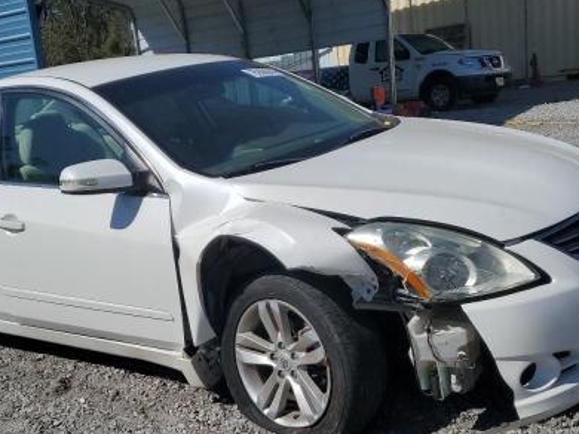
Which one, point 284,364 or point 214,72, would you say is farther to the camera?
point 214,72

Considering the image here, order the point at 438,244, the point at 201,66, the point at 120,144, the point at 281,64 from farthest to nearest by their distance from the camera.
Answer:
1. the point at 281,64
2. the point at 201,66
3. the point at 120,144
4. the point at 438,244

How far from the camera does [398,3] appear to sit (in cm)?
2534

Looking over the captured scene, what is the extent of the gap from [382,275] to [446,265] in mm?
238

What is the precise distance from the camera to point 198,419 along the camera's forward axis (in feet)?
12.3

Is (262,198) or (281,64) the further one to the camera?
(281,64)

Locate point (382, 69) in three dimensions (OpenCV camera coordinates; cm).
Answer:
(204, -326, 1852)

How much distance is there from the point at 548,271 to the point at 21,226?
8.33 feet

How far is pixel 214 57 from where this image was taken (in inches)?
191

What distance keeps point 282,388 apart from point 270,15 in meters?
15.0

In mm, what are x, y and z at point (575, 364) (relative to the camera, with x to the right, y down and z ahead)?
(1034, 537, 3018)

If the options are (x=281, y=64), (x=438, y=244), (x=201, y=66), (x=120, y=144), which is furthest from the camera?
(x=281, y=64)

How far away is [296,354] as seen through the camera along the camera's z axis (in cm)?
332

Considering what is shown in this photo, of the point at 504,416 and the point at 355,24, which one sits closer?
the point at 504,416

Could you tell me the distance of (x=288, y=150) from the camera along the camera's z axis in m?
3.92

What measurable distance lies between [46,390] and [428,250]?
2.36 metres

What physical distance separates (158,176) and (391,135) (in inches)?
48.5

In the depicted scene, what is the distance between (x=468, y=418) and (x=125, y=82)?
2.34 metres

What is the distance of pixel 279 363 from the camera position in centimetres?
338

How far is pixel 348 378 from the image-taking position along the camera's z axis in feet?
10.4

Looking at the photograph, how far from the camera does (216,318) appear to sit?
359 centimetres

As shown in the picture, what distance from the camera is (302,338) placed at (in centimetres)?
330

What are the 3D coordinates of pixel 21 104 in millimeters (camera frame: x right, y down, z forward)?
(-1433, -600, 4350)
